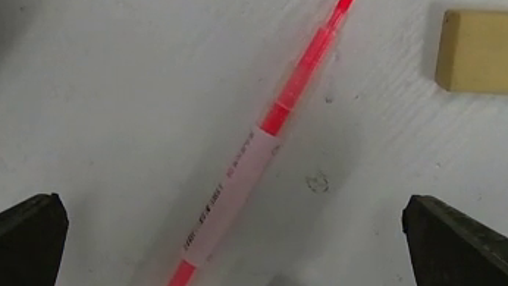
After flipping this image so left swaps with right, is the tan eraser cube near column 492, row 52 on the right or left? Left
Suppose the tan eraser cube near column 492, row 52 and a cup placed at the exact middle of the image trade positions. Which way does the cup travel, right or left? Right
